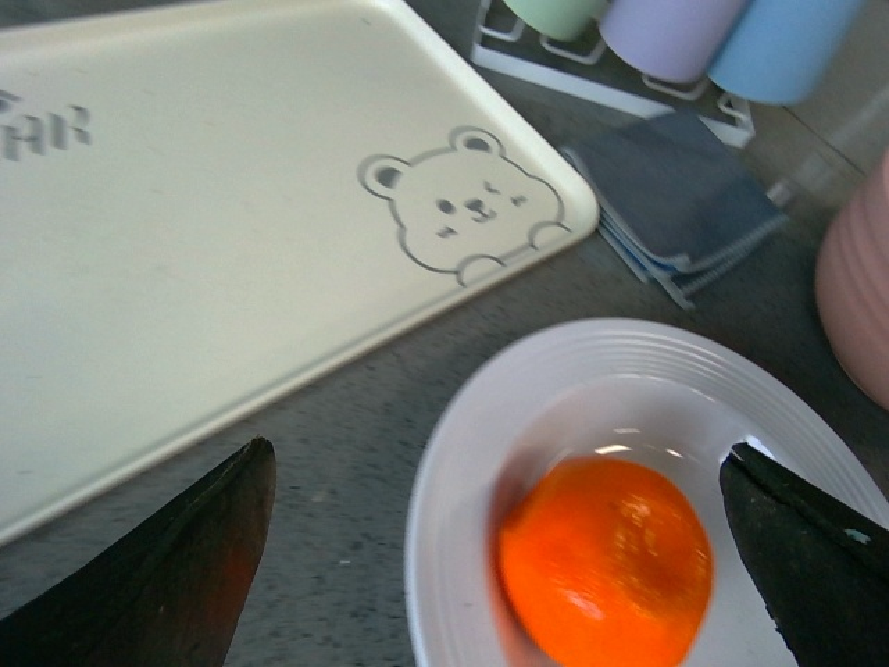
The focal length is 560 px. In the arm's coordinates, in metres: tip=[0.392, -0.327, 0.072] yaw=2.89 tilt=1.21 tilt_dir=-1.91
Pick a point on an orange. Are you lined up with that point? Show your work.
Orange: at (603, 549)
Going straight down, the gripper lands at: (375, 622)
Error right in the picture ≈ 0.061 m
Error up in the picture ≈ 0.011 m
Picture right, in the arm's axes = (cos(yaw), sin(yaw)) = (cos(2.89), sin(2.89)) = (-0.969, 0.249)
Picture up, in the arm's axes = (-sin(yaw), cos(yaw)) = (-0.249, -0.969)
Move = error right * picture right + error up * picture up = 0.061 * (-0.969, 0.249) + 0.011 * (-0.249, -0.969) = (-0.062, 0.005) m
New position = tip + move = (0.392, -0.327) + (-0.062, 0.005) = (0.330, -0.322) m
Length of the move = sqrt((-0.062)^2 + 0.005^2) = 0.062 m
Lined up (within 0.02 m)? 0.062 >= 0.02, so no
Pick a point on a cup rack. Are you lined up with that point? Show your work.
Cup rack: at (578, 68)
Going straight down, the gripper lands at: (375, 622)
Error right in the picture ≈ 0.113 m
Error up in the picture ≈ 0.374 m
Picture right, in the arm's axes = (cos(yaw), sin(yaw)) = (cos(2.89), sin(2.89)) = (-0.969, 0.249)
Picture up, in the arm's axes = (-sin(yaw), cos(yaw)) = (-0.249, -0.969)
Move = error right * picture right + error up * picture up = 0.113 * (-0.969, 0.249) + 0.374 * (-0.249, -0.969) = (-0.203, -0.334) m
New position = tip + move = (0.392, -0.327) + (-0.203, -0.334) = (0.189, -0.661) m
Length of the move = sqrt((-0.203)^2 + (-0.334)^2) = 0.391 m
Lined up (within 0.02 m)? 0.391 >= 0.02, so no
